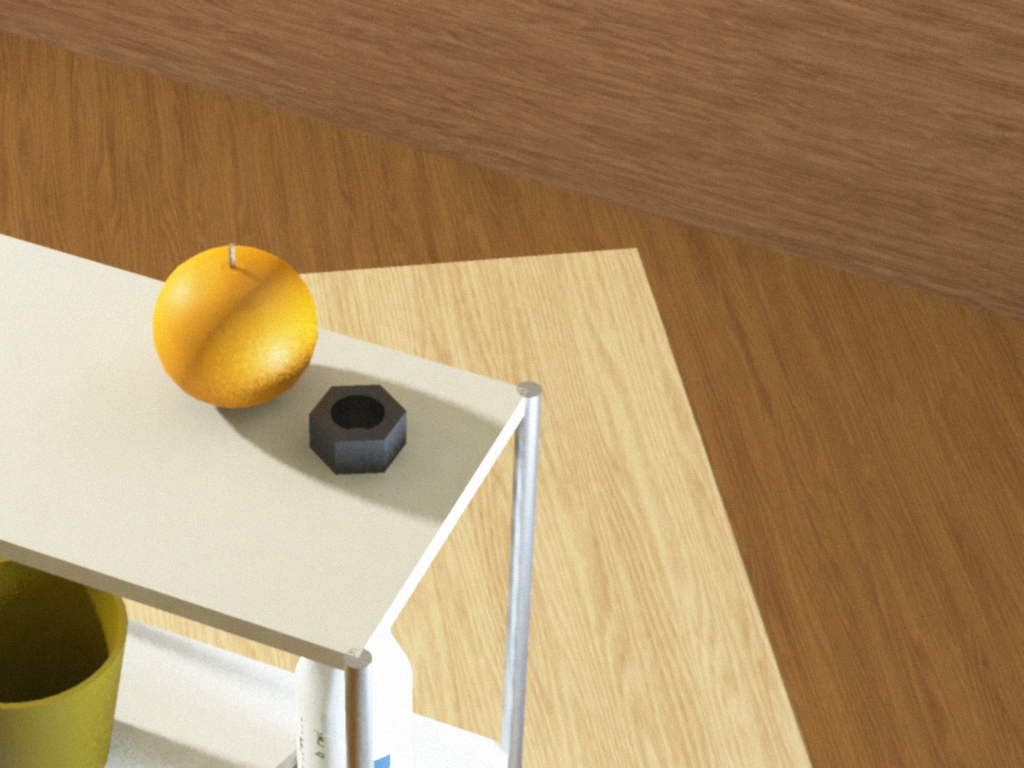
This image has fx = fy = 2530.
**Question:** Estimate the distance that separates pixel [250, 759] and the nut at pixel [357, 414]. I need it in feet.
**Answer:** About 0.7 ft apart.

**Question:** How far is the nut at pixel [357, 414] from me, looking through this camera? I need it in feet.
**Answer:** Close to 3.2 ft.

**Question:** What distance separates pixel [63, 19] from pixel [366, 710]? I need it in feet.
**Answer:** About 9.8 ft, straight-line.

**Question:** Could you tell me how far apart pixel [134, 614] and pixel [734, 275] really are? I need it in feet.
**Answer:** Straight line: 5.7 ft.

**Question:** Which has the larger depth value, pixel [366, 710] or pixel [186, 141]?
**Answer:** I'd go with pixel [186, 141].

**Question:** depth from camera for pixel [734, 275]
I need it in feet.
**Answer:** The camera is 11.2 ft from pixel [734, 275].

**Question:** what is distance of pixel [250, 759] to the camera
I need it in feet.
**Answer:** Estimated at 3.7 ft.

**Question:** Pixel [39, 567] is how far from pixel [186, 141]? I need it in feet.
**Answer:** The distance is about 9.0 ft.

